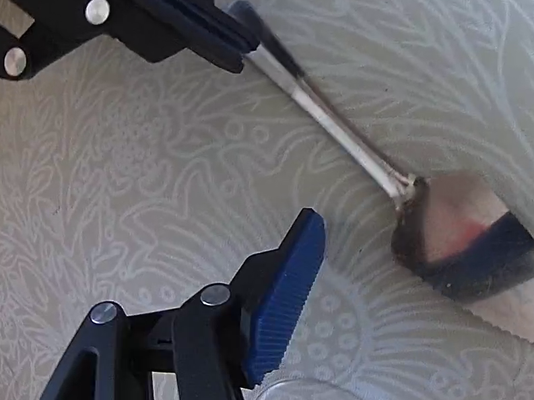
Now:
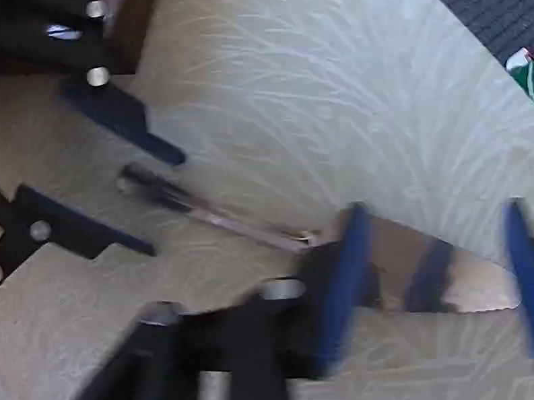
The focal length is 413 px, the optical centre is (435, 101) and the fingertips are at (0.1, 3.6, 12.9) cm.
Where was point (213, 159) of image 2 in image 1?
[347, 23]
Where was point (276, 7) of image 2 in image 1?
out of view
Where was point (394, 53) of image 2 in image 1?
out of view
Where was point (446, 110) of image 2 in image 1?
out of view
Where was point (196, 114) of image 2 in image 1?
out of view
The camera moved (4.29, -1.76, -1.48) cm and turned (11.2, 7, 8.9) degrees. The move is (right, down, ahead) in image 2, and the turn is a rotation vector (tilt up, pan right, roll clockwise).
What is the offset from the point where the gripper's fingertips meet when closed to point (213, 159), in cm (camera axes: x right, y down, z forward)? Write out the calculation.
Match in image 1: (347, 23)
Lens distortion: too large to triangulate
Estimated depth ≈ 15.2 cm
Right of the camera ≈ -9.2 cm
Down from the camera ≈ 2.4 cm
From the fingertips = (right, down, depth) − fingertips = (-9.2, 2.4, 15.2) − (0.1, 3.6, 12.9) = (-9.3, -1.2, 2.3) cm
Between the fingers? no
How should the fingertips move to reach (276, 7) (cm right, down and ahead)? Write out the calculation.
Match in image 1: out of view, so can't triangulate
Estimated depth ≈ 18.9 cm
Right of the camera ≈ -7.8 cm
Down from the camera ≈ -4.7 cm
From the fingertips = (right, down, depth) − fingertips = (-7.8, -4.7, 18.9) − (0.1, 3.6, 12.9) = (-7.9, -8.3, 6.0) cm
Between the fingers? no
